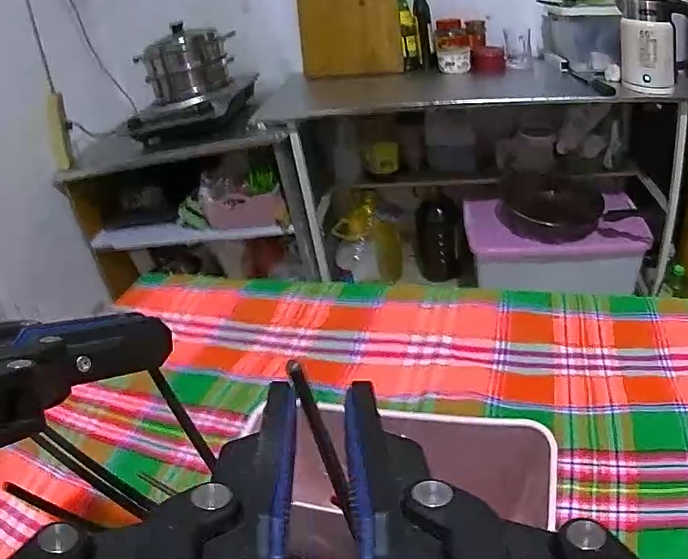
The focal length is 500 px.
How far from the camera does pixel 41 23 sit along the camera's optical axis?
114.0 centimetres

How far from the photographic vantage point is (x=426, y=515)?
7.5cm

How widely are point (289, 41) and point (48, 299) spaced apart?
1.12m

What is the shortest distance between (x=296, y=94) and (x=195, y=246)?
2.060ft

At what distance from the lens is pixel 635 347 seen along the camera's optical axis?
0.42 metres

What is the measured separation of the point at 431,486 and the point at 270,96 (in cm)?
151.7

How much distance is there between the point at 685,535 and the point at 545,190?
1.20 meters

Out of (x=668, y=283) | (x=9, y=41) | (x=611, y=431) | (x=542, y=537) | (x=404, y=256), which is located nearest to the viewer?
(x=542, y=537)

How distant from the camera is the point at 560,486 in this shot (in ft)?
1.00

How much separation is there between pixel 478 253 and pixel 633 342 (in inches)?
34.83

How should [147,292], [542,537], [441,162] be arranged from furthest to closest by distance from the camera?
[441,162] > [147,292] > [542,537]

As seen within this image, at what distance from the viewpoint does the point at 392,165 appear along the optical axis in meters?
1.52

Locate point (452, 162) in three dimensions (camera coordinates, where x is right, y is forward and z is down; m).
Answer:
(0.339, 1.494, -0.359)

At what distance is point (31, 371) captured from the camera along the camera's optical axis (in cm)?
10.3

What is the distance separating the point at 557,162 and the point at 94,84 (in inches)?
59.62

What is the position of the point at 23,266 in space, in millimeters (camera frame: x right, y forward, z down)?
(-922, 1232, -37)

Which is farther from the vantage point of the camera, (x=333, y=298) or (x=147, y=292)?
(x=147, y=292)

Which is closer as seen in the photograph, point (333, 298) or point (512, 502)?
point (512, 502)

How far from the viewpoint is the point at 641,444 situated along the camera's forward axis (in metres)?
0.32

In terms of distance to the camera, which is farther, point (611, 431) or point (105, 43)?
point (105, 43)

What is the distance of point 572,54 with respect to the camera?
1.20 metres

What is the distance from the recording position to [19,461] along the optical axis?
396 millimetres

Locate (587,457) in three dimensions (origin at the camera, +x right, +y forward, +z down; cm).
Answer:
(18.0, 32.0, 13.0)
